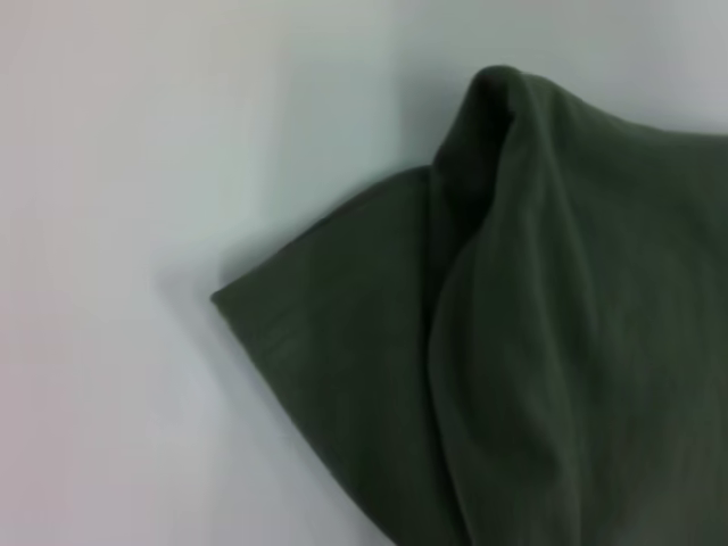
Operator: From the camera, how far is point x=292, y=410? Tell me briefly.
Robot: Point x=292, y=410 sits 9.2 in from the camera.
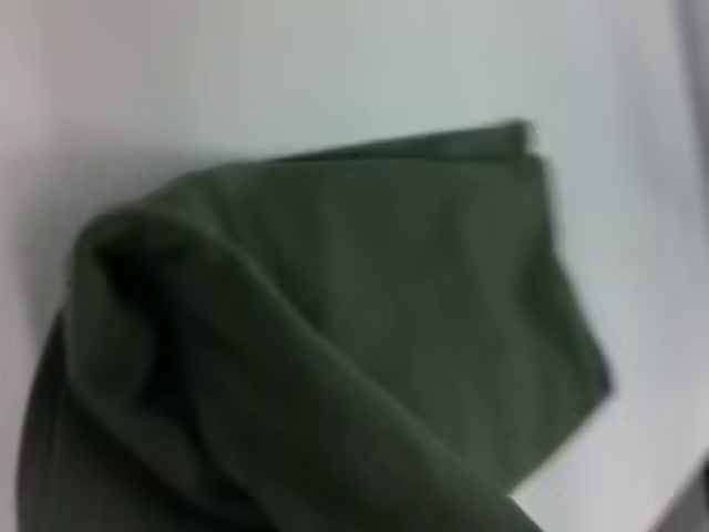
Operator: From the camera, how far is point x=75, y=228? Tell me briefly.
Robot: Point x=75, y=228 sits 9.9 in from the camera.
